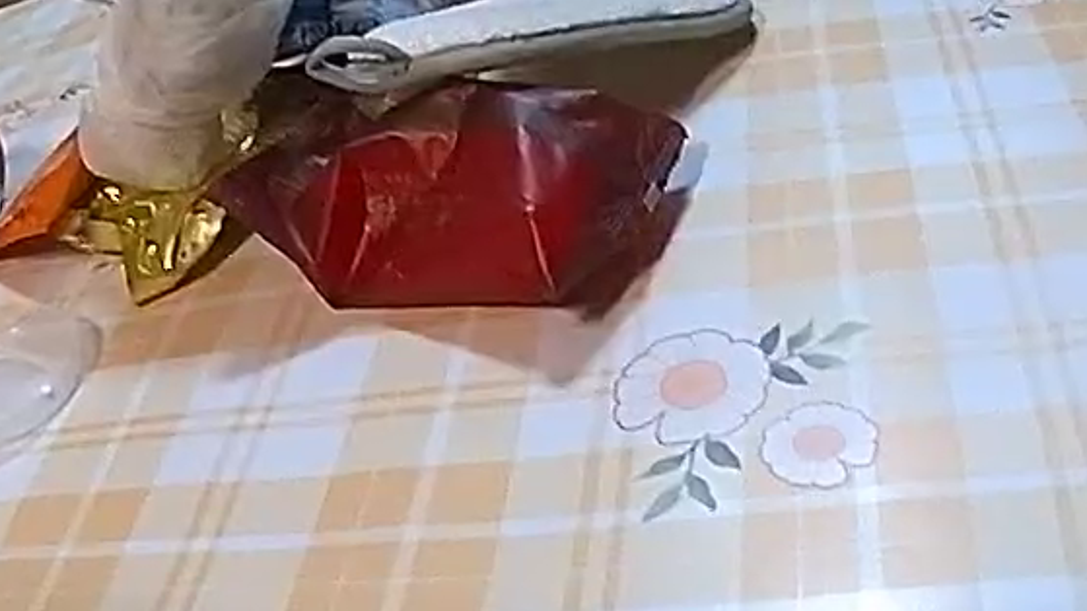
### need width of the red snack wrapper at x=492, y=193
6.5 cm wide.

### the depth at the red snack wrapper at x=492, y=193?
32.1 cm or so.

